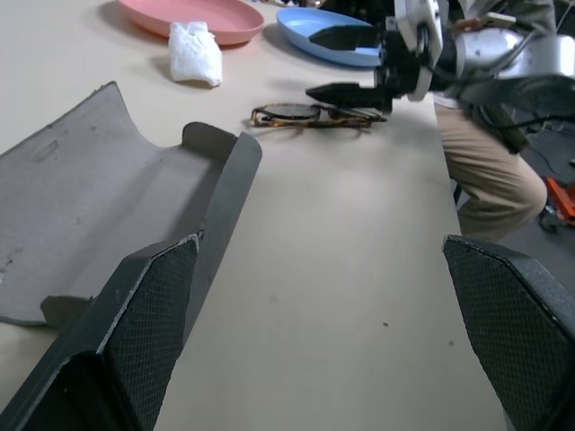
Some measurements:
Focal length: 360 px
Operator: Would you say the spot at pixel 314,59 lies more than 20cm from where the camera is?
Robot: Yes
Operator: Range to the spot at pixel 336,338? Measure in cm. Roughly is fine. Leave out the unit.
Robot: 17
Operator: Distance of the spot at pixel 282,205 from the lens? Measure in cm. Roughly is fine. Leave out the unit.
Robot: 23
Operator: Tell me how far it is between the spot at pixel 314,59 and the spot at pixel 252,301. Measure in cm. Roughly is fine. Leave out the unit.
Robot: 38
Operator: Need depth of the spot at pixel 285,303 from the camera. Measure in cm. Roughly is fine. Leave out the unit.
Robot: 18
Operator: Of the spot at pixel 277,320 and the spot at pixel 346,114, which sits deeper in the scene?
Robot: spot at pixel 346,114
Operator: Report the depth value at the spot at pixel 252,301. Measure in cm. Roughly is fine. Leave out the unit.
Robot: 18
